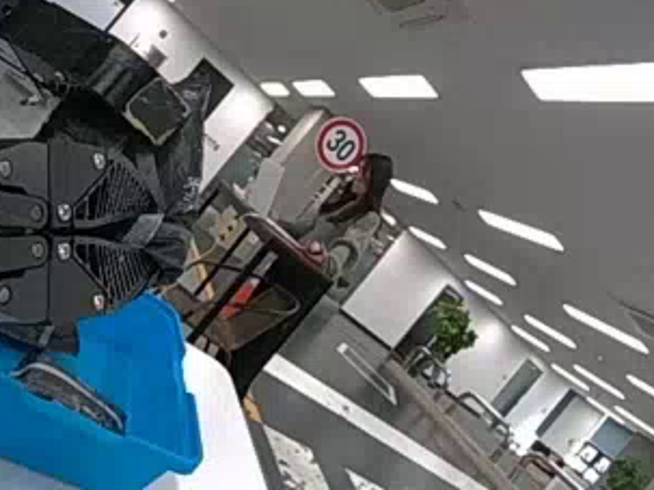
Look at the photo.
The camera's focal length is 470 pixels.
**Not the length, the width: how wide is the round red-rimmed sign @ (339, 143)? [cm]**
42.0cm

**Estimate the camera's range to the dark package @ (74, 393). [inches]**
17.1in

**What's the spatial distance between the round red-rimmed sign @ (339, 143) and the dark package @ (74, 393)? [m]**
3.555m

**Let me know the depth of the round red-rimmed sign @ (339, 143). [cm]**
384.4cm

